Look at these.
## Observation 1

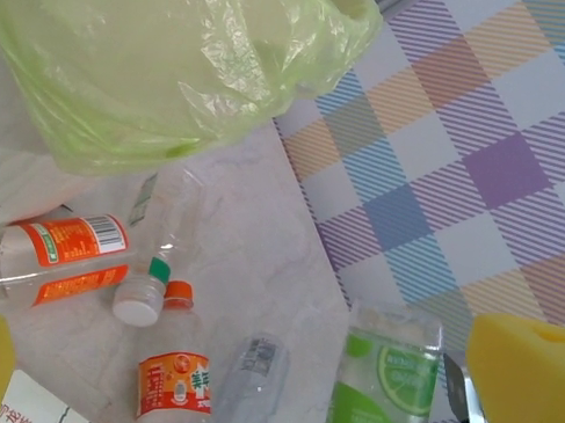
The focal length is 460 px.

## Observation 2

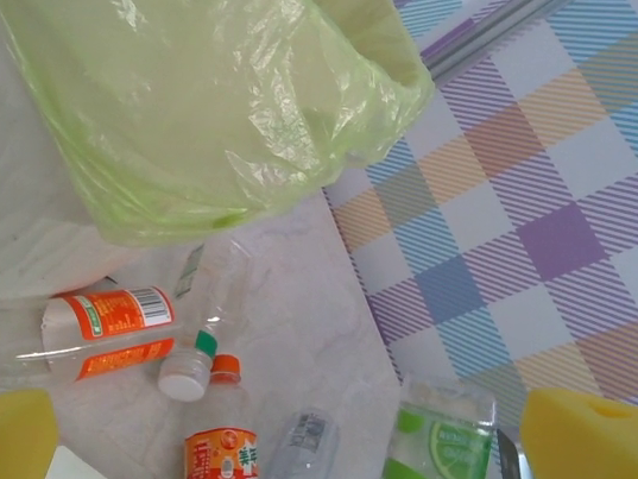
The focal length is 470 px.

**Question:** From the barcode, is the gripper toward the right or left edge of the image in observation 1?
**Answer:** right

